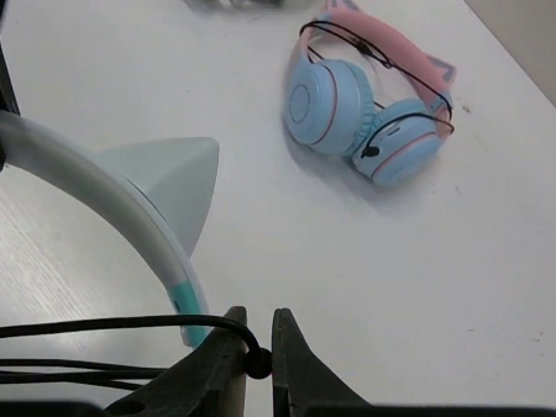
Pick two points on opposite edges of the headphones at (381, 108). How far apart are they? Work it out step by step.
True span ≈ 15.8 cm
Endpoints: (294, 49), (439, 147)
Span in pixels = √((439 - 294)² + (147 - 49)²) = 175 px
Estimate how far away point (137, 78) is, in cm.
42.1
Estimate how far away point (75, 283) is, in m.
0.345
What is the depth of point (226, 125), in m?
0.437
